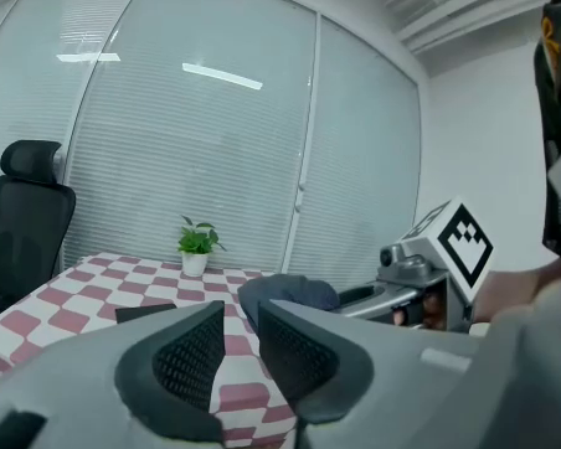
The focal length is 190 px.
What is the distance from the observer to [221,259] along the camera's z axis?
0.825 m

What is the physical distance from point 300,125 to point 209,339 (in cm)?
99.4

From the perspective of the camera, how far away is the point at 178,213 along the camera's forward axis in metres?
0.716

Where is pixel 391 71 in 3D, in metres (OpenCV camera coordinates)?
(0.951, -1.185, 1.173)

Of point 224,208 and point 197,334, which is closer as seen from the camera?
point 197,334

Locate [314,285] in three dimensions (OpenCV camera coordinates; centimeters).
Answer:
(2.9, 5.1, 15.6)

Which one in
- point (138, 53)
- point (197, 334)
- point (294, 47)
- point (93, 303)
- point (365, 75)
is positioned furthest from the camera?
point (365, 75)

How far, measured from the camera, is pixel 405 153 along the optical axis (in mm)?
1278

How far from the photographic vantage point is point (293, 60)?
0.828m

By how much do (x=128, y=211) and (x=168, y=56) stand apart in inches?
29.82

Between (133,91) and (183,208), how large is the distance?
0.596 metres

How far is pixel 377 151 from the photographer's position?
44.96 inches

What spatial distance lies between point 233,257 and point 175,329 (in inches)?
31.77

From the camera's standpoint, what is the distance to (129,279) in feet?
1.525

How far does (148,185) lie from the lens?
64.6cm

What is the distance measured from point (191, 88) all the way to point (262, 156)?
45.8cm

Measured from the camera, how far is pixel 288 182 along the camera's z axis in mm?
906

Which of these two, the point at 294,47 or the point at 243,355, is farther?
the point at 294,47

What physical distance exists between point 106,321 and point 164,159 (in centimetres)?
64.2

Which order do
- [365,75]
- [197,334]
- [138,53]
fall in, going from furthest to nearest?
1. [365,75]
2. [138,53]
3. [197,334]

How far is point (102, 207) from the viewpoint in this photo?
571 mm

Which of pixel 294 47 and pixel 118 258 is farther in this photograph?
pixel 294 47

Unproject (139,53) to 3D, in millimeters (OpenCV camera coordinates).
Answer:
(-614, -806, 511)
